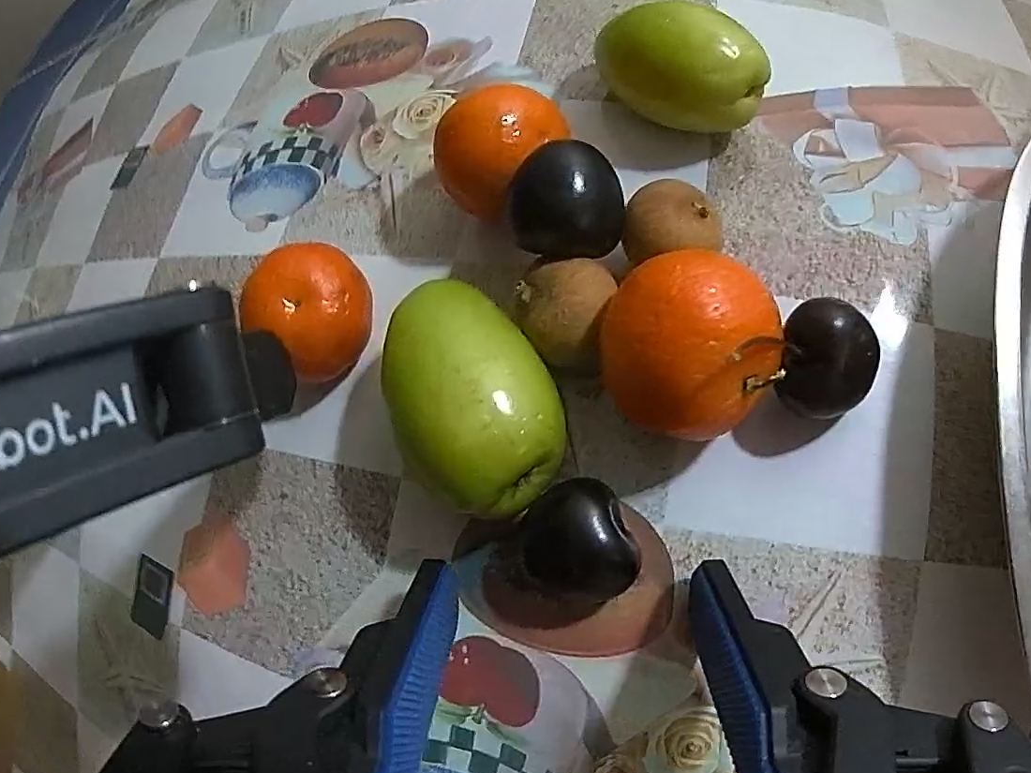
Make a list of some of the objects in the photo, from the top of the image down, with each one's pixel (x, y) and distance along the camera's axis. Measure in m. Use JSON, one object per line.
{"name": "green jujube fruit", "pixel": [679, 65], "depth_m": 0.125}
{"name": "orange citrus fruit", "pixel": [484, 138], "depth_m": 0.127}
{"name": "brown longan fruit", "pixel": [667, 215], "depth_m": 0.126}
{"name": "orange citrus fruit", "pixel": [313, 297], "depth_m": 0.130}
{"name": "brown longan fruit", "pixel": [559, 306], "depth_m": 0.124}
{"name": "orange citrus fruit", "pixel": [691, 340], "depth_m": 0.105}
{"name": "green jujube fruit", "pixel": [476, 415], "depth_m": 0.111}

